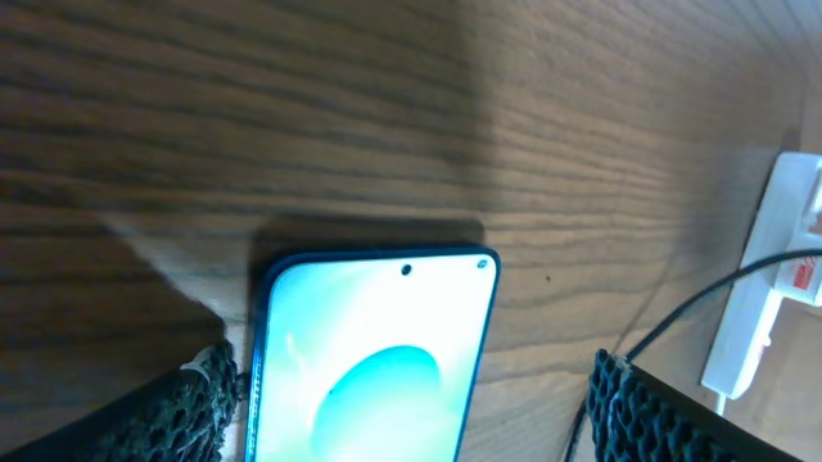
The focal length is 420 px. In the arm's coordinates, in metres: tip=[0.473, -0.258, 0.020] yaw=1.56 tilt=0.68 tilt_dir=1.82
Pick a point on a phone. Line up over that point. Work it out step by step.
Phone: pixel (373, 316)
Spot straight below the gripper: (367, 343)
Gap right in the image: about 0.002 m
Gap up in the image: about 0.007 m
Image right, in the arm's axes = (cos(yaw), sin(yaw)) = (cos(1.56), sin(1.56)) = (0.011, 1.000)
Image up, in the arm's axes = (-sin(yaw), cos(yaw)) = (-1.000, 0.011)
Move = gap right * image right + gap up * image up = 0.002 * (0.011, 1.000) + 0.007 * (-1.000, 0.011) = (-0.007, 0.002) m
Target = tip + move = (0.473, -0.258) + (-0.007, 0.002) = (0.466, -0.256) m
Length of the move = sqrt((-0.007)^2 + 0.002^2) = 0.007 m
Already lined up (within 0.02 m)? 0.007 < 0.02, so yes
